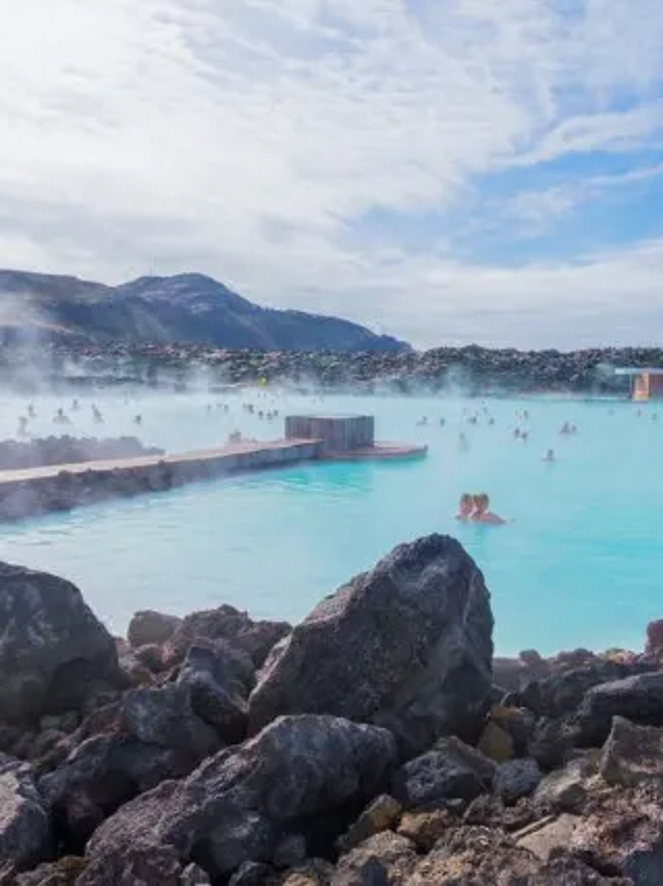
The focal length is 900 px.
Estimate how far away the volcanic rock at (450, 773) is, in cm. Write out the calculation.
Edges: (396, 773), (495, 773)
Real span ≈ 31.2 cm
Span in pixels = 495 − 396 = 99 px
Depth = focal length × real span / span in pixels = 900 × 31.2 / 99 = 283.6 cm
